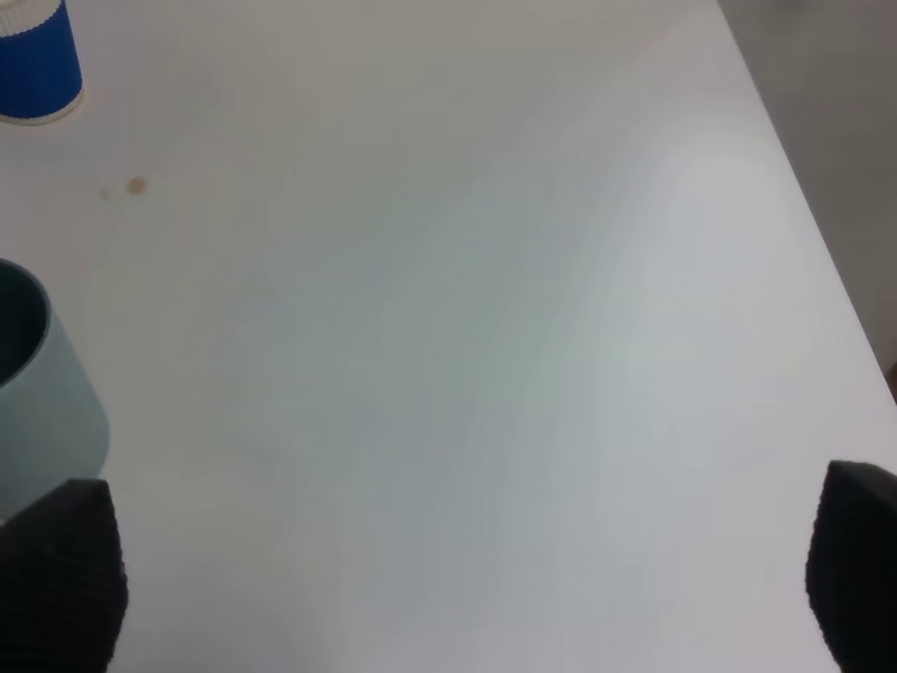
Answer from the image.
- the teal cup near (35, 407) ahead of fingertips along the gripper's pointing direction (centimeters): 19.5
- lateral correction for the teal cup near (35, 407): left
